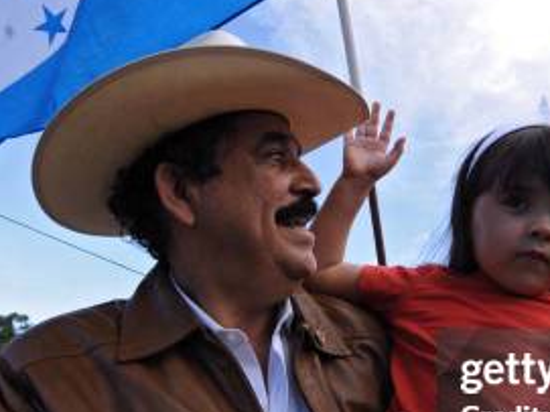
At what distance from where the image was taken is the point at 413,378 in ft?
5.27

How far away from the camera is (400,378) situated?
162 centimetres

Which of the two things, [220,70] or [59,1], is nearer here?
[220,70]

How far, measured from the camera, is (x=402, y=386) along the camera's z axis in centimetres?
160

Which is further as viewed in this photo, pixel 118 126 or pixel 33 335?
pixel 118 126

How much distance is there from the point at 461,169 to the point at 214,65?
0.61 meters

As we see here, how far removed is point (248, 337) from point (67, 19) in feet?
8.85

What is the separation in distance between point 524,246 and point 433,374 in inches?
13.0

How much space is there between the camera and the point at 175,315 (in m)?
1.61

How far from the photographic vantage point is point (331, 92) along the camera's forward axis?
6.36 ft

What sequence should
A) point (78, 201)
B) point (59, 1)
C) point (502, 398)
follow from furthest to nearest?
1. point (59, 1)
2. point (78, 201)
3. point (502, 398)

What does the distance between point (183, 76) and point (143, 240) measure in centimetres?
47

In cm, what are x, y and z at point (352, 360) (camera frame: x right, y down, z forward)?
(17, 33, 168)

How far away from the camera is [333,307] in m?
1.84

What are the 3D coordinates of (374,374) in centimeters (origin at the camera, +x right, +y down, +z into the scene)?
(21, 36, 168)

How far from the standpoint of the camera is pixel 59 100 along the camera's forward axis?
3697 millimetres

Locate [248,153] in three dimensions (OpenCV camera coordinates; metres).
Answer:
(-0.06, -0.12, 1.83)

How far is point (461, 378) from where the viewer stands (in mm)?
1497

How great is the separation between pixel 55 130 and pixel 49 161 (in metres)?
0.12

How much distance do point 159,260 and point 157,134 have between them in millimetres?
300

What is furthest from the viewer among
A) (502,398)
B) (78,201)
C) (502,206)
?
(78,201)

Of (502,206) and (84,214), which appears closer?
(502,206)

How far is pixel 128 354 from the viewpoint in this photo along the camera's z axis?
1530 mm
